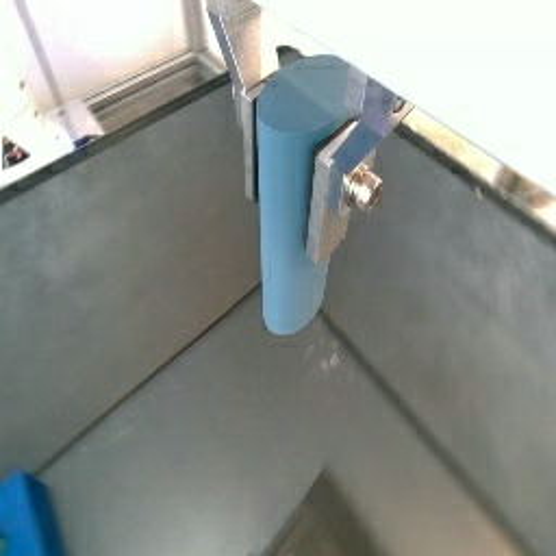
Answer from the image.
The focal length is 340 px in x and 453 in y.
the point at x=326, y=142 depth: 11.7 cm
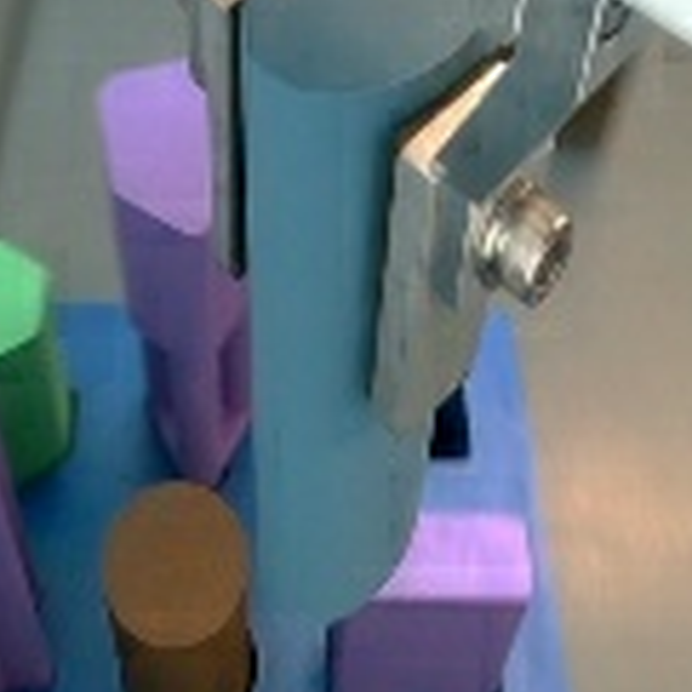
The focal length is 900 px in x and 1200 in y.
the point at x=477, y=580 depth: 24.5 cm
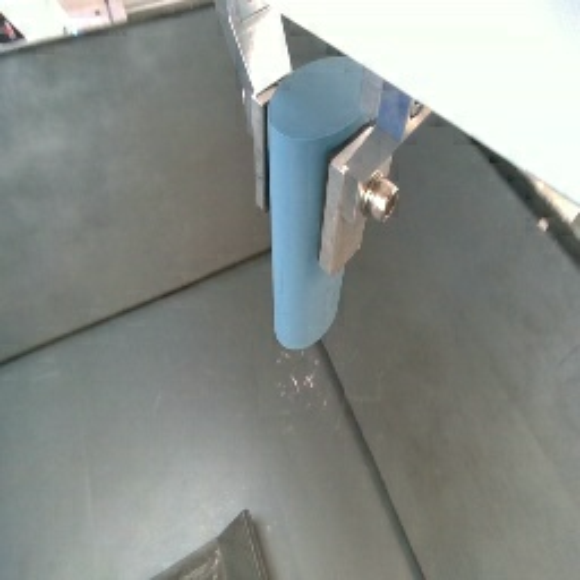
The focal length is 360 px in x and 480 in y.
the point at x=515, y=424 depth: 26.2 cm
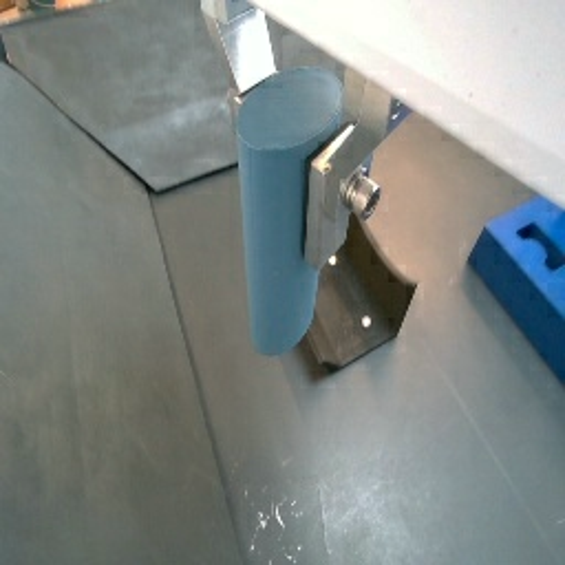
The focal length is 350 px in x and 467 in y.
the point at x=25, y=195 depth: 34.1 cm
